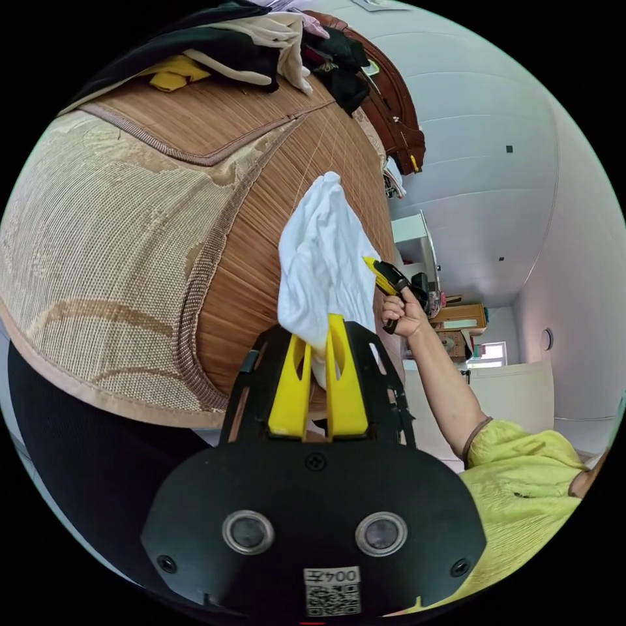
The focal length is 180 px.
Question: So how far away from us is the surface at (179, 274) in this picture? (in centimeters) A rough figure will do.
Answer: Close to 9 centimeters.

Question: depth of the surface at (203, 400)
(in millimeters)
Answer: Depth: 97 millimeters.

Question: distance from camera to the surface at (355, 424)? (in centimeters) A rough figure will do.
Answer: The depth is 6 centimeters.

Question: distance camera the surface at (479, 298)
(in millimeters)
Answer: That's 3121 millimeters.

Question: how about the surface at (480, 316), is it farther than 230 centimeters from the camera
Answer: Yes

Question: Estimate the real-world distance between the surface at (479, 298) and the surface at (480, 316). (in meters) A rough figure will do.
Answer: Looks like 0.44 meters.

